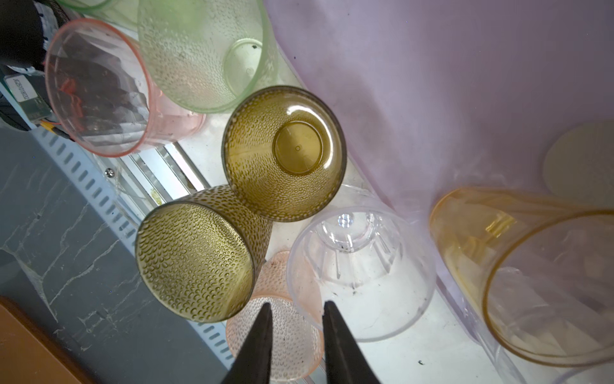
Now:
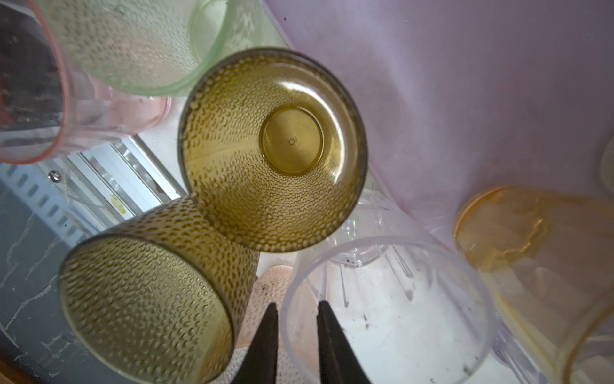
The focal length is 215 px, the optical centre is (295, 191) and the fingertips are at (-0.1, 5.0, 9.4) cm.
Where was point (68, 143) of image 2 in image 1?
[145, 143]
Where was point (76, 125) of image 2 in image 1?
[152, 131]
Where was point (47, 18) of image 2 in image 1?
[147, 64]
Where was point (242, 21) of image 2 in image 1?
[267, 67]
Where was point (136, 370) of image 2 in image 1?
[180, 309]
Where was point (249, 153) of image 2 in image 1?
[265, 156]
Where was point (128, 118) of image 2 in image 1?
[179, 128]
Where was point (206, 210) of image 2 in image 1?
[237, 191]
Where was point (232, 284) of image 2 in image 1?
[253, 242]
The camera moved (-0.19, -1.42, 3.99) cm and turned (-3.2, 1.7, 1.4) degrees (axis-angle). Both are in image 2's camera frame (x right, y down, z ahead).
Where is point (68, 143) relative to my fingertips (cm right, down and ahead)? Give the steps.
Match in image 1: (145, 143)
Lens distortion: small
Without the rotation = (145, 143) rotated by (3.2, -1.7, -1.4) degrees = (132, 133)
Disparity in x = 132 − 68 = 64 px
Pixels from centre = 132 − 295 = -163 px
Depth = (focal length × move right − pixels from centre × move ahead) ÷ disparity = (215 × (-0.19) − (-163) × 3.99) ÷ 64 = (-40.85 − (-650.37)) ÷ 64 = 609.52 ÷ 64 = 9.5 cm
Right of the camera = (x − centre x) × depth ÷ focal length = (68 − 295) × 9.5 ÷ 215 = -10.0 cm
Down from the camera = (y − centre y) × depth ÷ focal length = (143 − 191) × 9.5 ÷ 215 = -2.1 cm
Offset = (right, down, depth) − fingertips = (-10.0, -2.1, 9.5) − (-0.1, 5.0, 9.4) = (-9.9, -7.1, 0.1) cm
Between the fingers? no
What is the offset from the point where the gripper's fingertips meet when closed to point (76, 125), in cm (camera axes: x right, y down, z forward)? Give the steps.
Match in image 1: (152, 131)
Lens distortion: small
Without the rotation = (152, 131) rotated by (3.2, -1.7, -1.4) degrees = (138, 120)
Disparity in x = 138 − 76 = 62 px
Pixels from centre = 138 − 295 = -157 px
Depth = (focal length × move right − pixels from centre × move ahead) ÷ disparity = (215 × (-0.19) − (-157) × 3.99) ÷ 62 = (-40.85 − (-626.43)) ÷ 62 = 585.58 ÷ 62 = 9.4 cm
Right of the camera ≈ -9.6 cm
Down from the camera ≈ -2.7 cm
Offset = (right, down, depth) − fingertips = (-9.6, -2.7, 9.4) − (-0.1, 5.0, 9.4) = (-9.5, -7.7, 0.0) cm
Between the fingers? no
